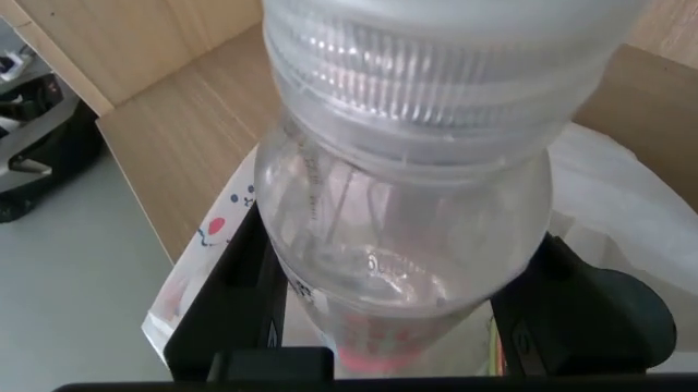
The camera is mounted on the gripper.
Input: Depth to pixel x=220, y=57, please. In centimeters, please. No need to be exact.
Output: 46
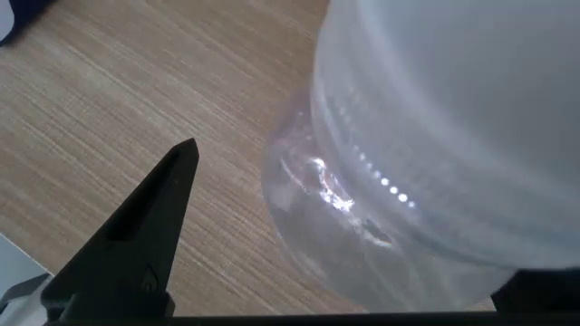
Input: Depth to pixel x=91, y=200, please. In centimeters, please. No need to be exact.
Output: 21
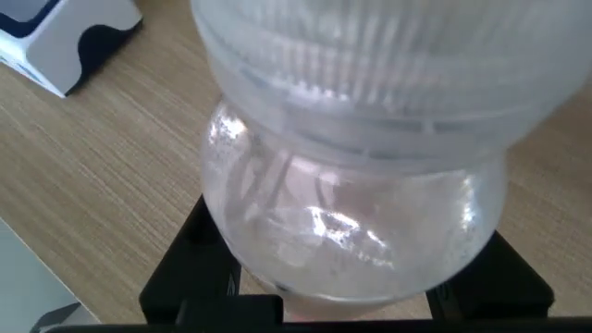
Input: Depth to pixel x=144, y=65, please. In centimeters, please. No need to be exact.
Output: 28
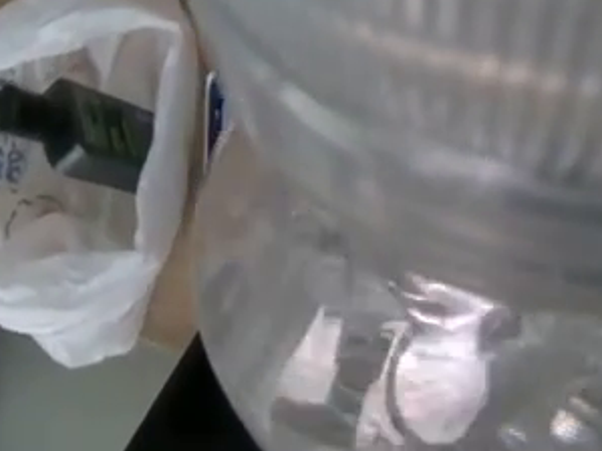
Input: Depth to pixel x=77, y=45, please. In centimeters, please. No need to be exact.
Output: 52
